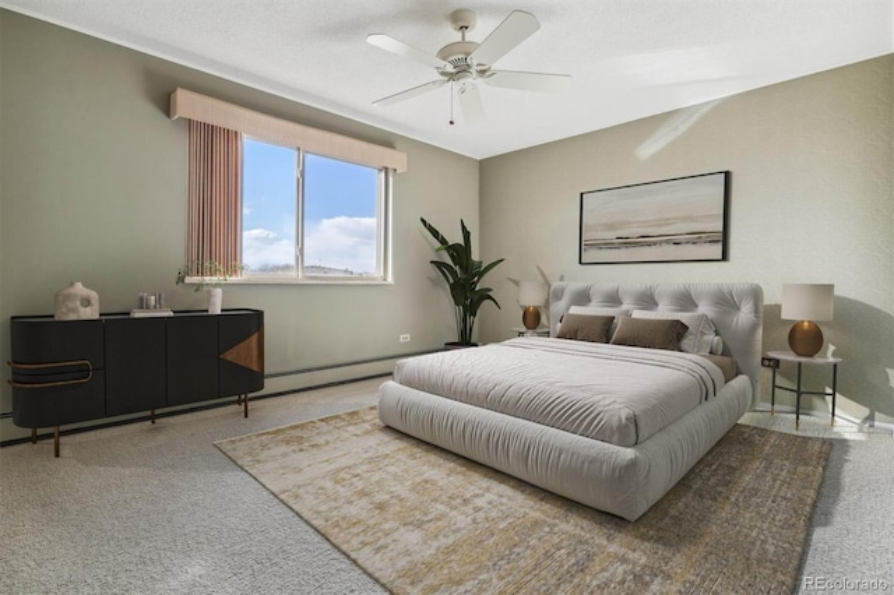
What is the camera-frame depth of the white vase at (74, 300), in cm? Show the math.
Edge pixels: (54, 300), (99, 300)
Physical span parallel to the image plane ≈ 27.4 cm
Span in the image = 99 − 54 = 45 px
Focal length ≈ 430 px
Distance = focal length × physical span ÷ span in the image = 430 × 27.4 ÷ 45 = 261.8 cm
